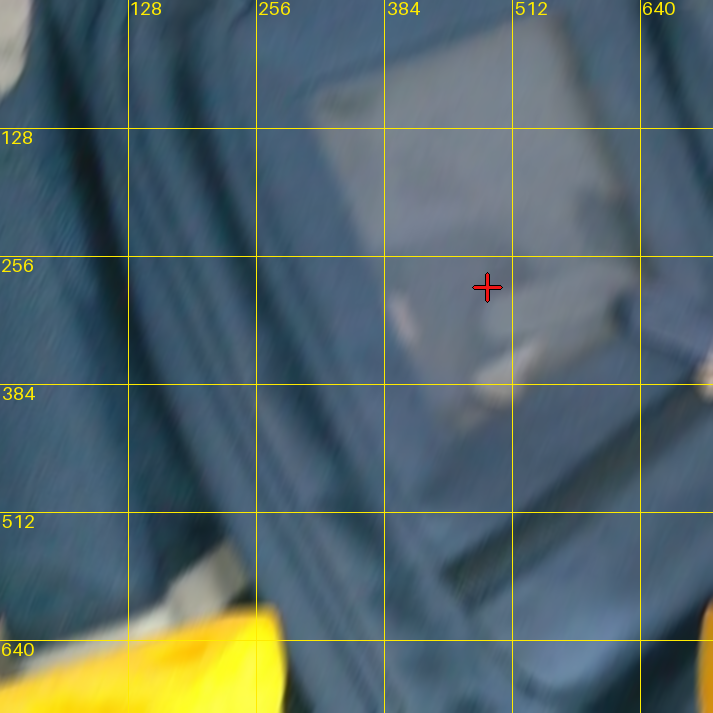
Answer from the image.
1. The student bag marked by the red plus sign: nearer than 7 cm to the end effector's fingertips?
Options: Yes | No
No
